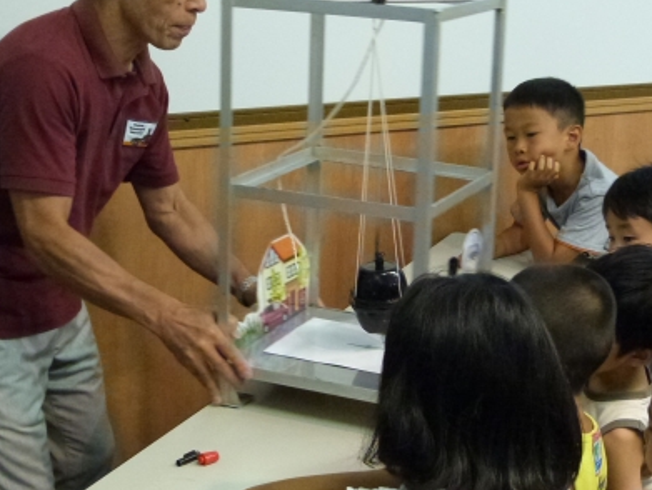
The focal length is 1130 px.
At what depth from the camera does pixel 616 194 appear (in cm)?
224

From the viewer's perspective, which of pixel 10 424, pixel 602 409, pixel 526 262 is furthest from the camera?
pixel 526 262

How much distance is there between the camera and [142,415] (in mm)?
2601

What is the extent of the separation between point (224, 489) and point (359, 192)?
70cm

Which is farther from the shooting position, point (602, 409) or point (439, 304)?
point (602, 409)

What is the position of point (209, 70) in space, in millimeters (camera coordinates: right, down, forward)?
(-248, -371, 2424)

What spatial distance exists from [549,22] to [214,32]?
3.11 ft

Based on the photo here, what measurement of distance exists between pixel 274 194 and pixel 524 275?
0.44 m

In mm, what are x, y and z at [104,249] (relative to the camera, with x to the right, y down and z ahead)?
(-464, 9, 2395)

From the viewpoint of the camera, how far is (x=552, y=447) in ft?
4.20

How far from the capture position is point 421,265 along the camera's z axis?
1.73 m

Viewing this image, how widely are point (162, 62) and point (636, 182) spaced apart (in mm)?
997

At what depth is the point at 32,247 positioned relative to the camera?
1.75m

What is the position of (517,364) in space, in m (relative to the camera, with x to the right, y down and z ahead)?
(0.21, 0.13, 1.25)

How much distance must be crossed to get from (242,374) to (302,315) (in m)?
0.32

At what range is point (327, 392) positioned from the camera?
176 centimetres

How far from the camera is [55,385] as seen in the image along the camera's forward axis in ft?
6.81

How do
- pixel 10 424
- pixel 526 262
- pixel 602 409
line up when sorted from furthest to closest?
1. pixel 526 262
2. pixel 10 424
3. pixel 602 409

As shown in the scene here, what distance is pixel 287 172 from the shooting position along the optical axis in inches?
77.4

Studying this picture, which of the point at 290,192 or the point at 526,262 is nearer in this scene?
the point at 290,192

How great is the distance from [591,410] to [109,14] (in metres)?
0.99

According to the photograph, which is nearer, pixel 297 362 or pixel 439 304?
pixel 439 304

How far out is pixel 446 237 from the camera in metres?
2.14
